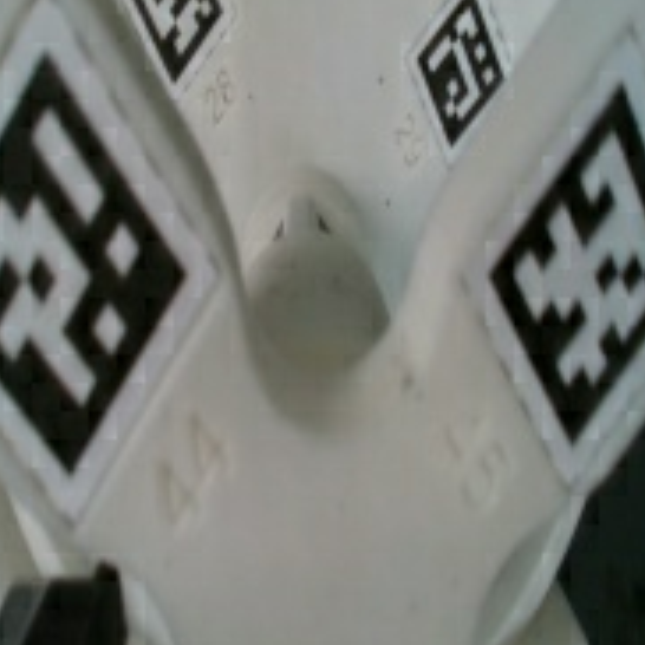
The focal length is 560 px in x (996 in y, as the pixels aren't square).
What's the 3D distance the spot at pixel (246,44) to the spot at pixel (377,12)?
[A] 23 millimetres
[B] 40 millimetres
[B] 40 millimetres

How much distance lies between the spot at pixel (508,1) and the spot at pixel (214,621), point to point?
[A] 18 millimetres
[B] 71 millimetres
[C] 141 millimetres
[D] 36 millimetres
[C] 141 millimetres

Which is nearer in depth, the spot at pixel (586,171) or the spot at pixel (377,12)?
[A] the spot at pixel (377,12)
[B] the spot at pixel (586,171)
[B] the spot at pixel (586,171)

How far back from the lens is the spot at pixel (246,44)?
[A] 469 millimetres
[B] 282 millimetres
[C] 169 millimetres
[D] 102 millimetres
[C] 169 millimetres

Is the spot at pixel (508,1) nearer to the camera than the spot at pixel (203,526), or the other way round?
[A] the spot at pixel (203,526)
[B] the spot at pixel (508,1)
[A] the spot at pixel (203,526)

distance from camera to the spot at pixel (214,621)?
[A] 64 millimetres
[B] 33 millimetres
[A] 64 millimetres

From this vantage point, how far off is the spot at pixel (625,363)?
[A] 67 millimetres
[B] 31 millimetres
[A] 67 millimetres

